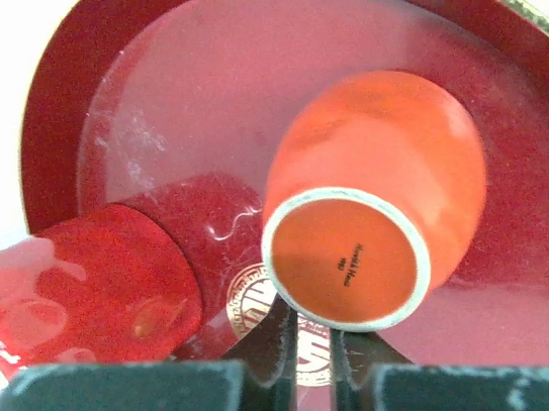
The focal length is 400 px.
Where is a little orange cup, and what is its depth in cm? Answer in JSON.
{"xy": [376, 187], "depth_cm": 8.2}
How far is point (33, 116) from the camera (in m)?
0.174
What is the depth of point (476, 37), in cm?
10.5
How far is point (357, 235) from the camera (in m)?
0.086
